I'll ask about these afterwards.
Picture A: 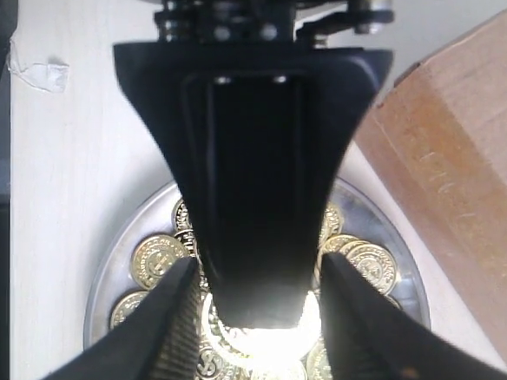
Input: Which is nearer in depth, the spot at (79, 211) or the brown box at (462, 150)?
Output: brown box at (462, 150)
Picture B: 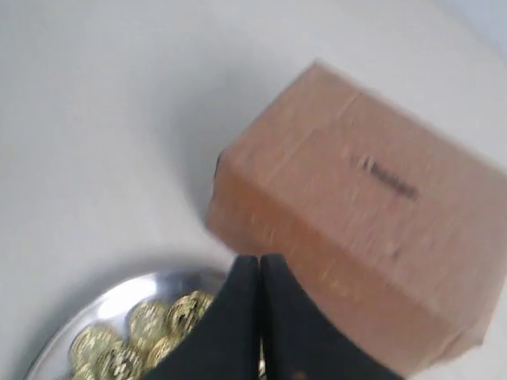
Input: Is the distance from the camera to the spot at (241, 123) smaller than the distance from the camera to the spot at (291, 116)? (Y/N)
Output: N
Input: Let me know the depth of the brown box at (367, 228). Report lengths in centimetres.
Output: 27.7
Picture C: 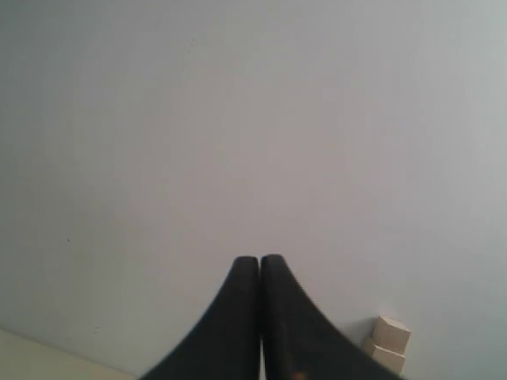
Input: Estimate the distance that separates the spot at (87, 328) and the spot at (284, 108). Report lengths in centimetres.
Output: 43.6
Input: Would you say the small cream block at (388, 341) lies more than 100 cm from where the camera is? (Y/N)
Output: N
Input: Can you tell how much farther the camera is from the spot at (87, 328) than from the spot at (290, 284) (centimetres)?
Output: 55.1
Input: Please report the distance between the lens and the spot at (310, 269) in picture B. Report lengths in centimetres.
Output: 30.2
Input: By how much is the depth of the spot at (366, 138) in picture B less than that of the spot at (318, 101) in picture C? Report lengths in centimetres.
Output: 30.5
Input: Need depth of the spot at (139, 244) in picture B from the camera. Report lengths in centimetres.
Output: 36.1
